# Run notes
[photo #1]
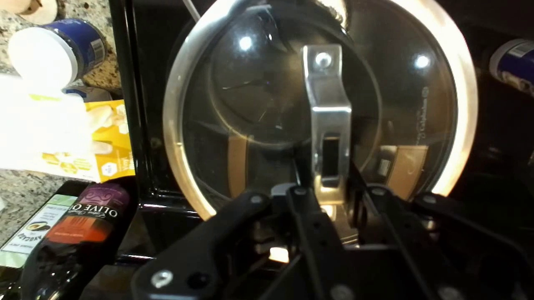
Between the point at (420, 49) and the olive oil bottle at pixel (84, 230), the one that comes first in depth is the point at (420, 49).
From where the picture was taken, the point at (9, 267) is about 38 cm away.
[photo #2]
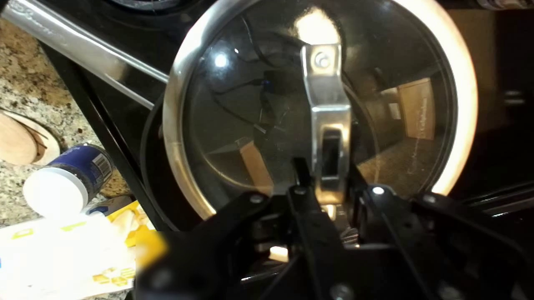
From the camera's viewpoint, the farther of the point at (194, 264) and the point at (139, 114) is the point at (139, 114).
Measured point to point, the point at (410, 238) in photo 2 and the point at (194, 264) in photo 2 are 6 cm apart.
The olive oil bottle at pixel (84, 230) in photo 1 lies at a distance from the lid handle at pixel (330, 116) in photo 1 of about 38 cm.
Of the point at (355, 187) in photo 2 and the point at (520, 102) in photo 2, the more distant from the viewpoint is the point at (520, 102) in photo 2.
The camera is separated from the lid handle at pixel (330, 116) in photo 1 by 13 cm.
